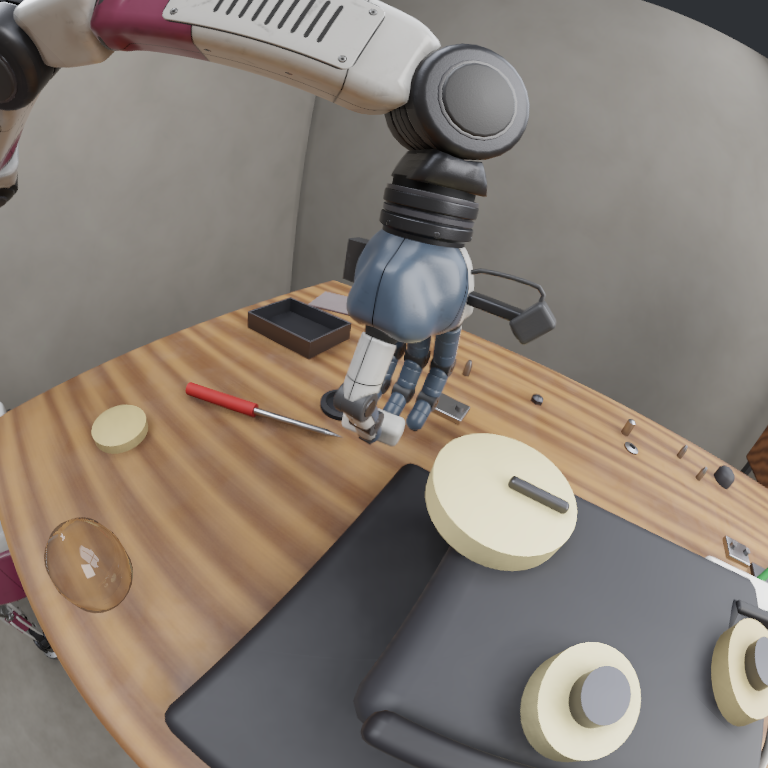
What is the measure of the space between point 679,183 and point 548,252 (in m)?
0.695

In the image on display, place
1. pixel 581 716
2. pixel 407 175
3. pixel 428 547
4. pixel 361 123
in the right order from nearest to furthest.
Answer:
1. pixel 581 716
2. pixel 407 175
3. pixel 428 547
4. pixel 361 123

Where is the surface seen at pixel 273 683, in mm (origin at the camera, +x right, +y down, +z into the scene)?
(-63, 170, 141)

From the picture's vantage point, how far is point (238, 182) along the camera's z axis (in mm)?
1459

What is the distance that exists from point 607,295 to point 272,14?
1562mm

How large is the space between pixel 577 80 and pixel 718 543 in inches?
64.67

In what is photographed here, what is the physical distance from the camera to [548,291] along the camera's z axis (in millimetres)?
1402

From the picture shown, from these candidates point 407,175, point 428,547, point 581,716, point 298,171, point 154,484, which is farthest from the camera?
point 298,171

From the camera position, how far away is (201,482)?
28.7 cm

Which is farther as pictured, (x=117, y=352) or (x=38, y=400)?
(x=117, y=352)

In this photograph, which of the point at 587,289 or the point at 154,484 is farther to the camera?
the point at 587,289

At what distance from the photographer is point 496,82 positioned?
0.126 meters

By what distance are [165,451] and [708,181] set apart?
1.835 meters

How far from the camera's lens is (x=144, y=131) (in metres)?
0.911

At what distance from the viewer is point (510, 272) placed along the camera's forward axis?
1.460 m

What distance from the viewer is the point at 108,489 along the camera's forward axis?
24.7 cm

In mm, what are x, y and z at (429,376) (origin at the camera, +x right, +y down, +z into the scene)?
(38, -6, 293)

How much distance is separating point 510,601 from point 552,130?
1.626m

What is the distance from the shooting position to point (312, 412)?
1.320 ft

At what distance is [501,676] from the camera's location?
122mm

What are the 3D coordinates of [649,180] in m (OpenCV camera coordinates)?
(1.072, -0.821, 0.956)

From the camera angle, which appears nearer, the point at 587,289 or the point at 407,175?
the point at 407,175

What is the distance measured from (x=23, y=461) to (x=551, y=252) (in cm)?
169.3
